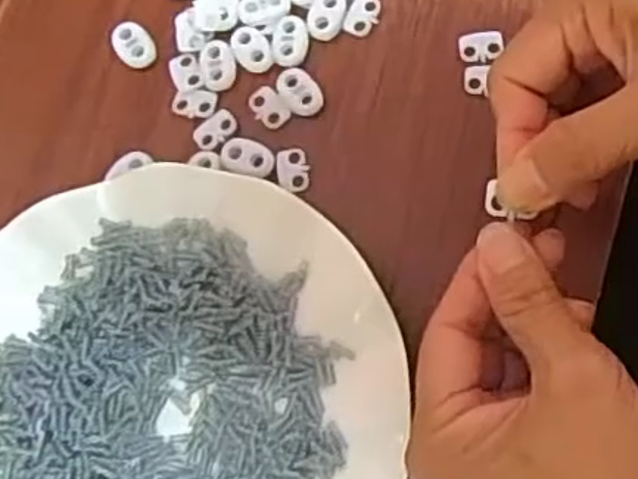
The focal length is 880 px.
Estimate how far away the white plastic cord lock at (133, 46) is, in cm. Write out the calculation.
Endpoints: (134, 22), (134, 70)
True span ≈ 2.1 cm
Apparent span = 70 - 22 = 48 px
Distance = focal length × true span / apparent span = 880 × 2.1 / 48 = 38.5 cm
